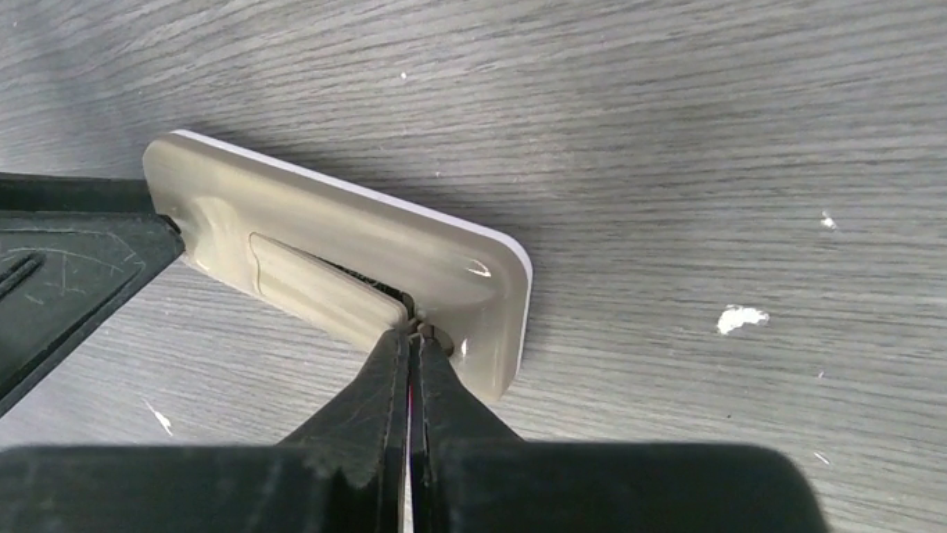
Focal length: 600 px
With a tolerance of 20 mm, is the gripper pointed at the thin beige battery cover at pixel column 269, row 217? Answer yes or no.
no
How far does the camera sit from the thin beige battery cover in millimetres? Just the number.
167
